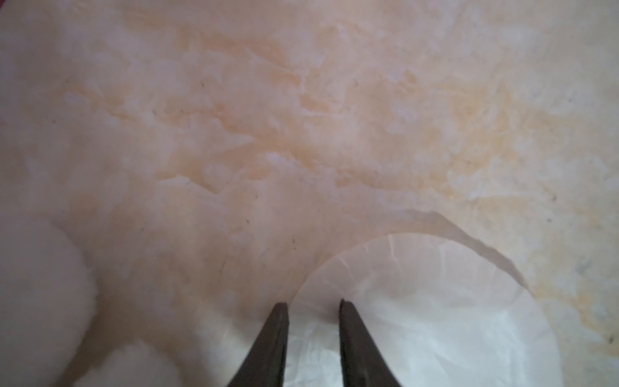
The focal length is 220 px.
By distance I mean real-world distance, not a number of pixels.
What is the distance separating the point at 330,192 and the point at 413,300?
58 mm

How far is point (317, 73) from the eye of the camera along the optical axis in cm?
9.8

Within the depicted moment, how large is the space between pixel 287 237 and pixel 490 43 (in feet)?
0.413

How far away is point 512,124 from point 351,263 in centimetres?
9.6

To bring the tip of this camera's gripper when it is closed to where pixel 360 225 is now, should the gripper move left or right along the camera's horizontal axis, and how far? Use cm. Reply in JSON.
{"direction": "right", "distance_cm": 2.2}

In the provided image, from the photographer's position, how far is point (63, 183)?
0.309 feet

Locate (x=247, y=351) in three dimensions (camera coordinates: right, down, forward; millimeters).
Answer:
(-29, 67, 97)

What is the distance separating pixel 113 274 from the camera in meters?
0.094

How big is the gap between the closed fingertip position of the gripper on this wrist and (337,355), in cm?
2.1

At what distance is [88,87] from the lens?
0.095 meters

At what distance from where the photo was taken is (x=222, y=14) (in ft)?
0.318

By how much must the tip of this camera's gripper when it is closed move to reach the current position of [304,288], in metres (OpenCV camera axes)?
(-0.004, -0.010, 0.001)

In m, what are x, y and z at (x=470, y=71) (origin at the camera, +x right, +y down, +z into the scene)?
(0.073, -0.052, 0.101)

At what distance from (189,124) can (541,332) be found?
185 mm

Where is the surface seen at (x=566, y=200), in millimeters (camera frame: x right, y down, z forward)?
(120, 4, 102)

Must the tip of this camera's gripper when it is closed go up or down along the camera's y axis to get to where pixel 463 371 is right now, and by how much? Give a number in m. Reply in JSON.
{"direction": "down", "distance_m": 0.025}

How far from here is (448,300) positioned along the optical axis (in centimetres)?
9.8

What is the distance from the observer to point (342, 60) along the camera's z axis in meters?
0.099

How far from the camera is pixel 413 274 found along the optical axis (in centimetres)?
9.6

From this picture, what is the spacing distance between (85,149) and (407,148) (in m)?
0.143

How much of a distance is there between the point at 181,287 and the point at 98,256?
38mm

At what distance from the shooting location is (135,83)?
96 mm
